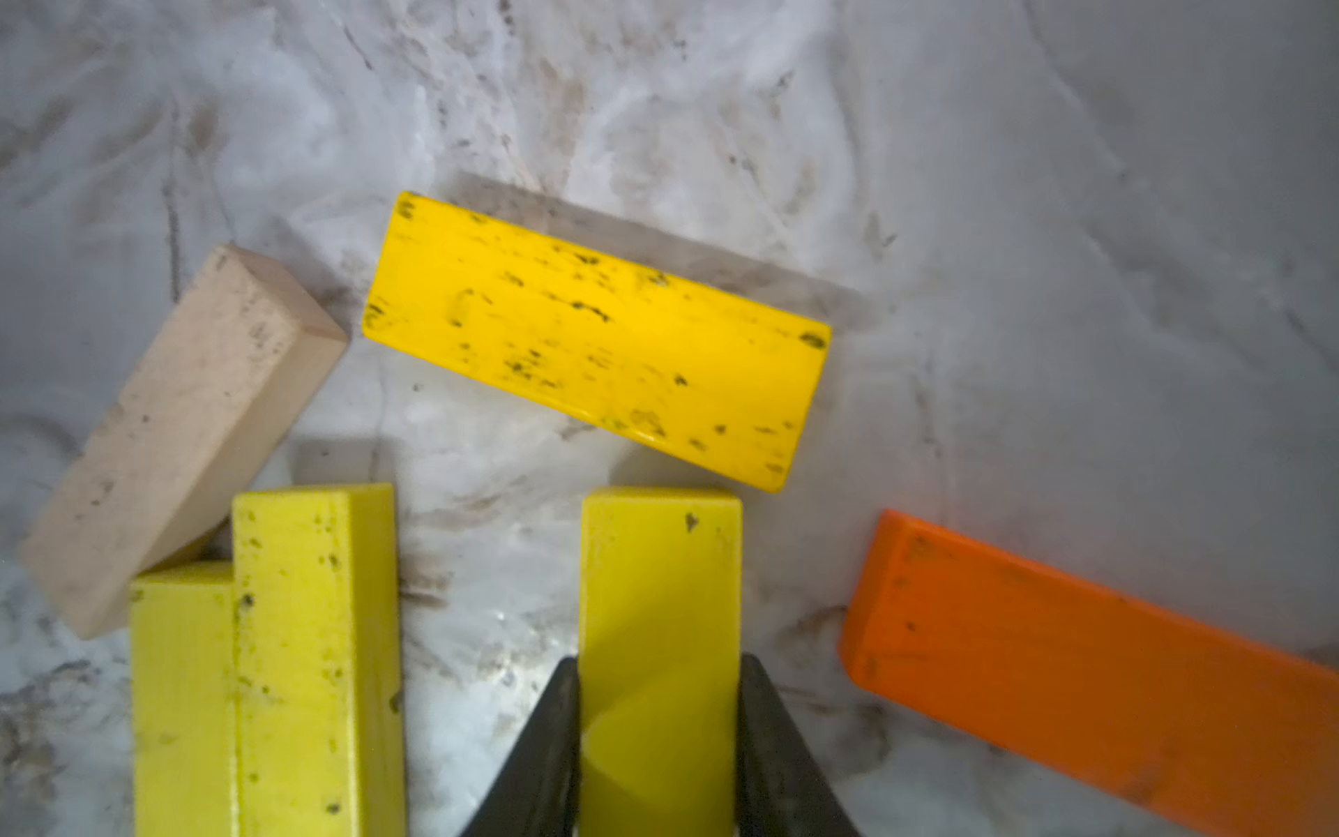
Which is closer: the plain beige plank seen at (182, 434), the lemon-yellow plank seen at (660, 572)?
the lemon-yellow plank
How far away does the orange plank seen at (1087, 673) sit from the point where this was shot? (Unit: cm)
7.6cm
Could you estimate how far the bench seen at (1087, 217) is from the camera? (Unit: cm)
8.8cm
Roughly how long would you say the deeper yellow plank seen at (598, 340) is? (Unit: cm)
8.9cm
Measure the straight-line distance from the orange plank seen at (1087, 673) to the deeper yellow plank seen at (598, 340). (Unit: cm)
9.8cm
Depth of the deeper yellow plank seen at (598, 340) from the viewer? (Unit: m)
0.089m
